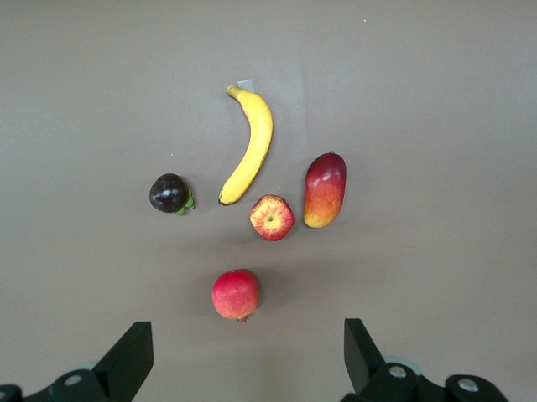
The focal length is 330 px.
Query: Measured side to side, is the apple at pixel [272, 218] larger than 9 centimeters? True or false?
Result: false
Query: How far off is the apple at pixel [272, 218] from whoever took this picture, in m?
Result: around 0.497 meters
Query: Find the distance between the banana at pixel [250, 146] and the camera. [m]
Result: around 0.508 meters
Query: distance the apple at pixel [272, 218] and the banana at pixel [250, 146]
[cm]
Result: around 11.6 centimeters
